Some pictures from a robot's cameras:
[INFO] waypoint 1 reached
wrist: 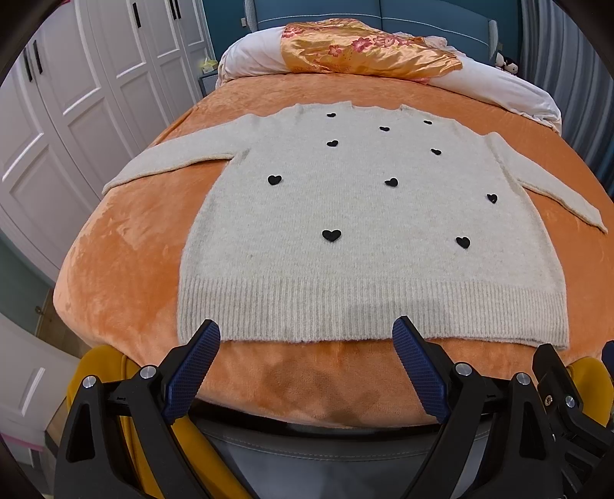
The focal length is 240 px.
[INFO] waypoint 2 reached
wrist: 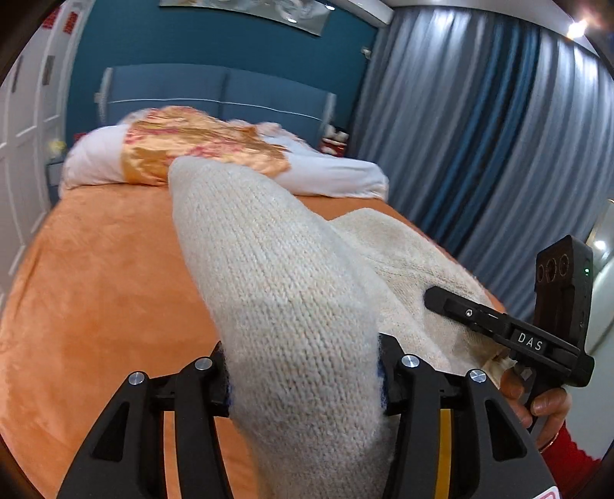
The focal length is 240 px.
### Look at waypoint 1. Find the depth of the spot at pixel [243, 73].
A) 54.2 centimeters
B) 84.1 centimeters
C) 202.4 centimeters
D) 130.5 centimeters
B) 84.1 centimeters

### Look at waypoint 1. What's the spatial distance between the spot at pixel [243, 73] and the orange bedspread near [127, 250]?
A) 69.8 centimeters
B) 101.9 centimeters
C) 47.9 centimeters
B) 101.9 centimeters

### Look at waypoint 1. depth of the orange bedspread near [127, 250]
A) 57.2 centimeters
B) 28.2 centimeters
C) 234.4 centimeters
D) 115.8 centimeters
B) 28.2 centimeters

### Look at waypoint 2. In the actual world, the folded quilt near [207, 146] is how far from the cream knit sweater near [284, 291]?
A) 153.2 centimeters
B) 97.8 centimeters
B) 97.8 centimeters

